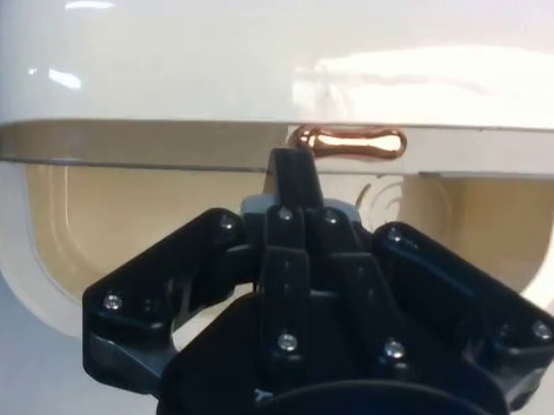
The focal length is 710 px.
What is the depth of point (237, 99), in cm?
27.9
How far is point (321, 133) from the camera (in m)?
0.281
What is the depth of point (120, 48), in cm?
27.9
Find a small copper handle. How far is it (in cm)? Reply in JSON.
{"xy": [351, 144], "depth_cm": 28.0}
